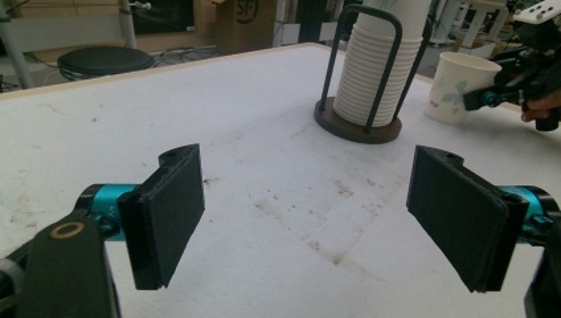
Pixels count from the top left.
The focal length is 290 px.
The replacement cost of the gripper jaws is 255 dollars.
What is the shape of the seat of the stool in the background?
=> Round
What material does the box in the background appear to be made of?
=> Cardboard
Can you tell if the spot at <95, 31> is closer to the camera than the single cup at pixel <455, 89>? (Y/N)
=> N.
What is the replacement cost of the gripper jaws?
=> The replacement cost of the gripper jaws is 255 dollars.
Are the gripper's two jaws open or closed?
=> Open
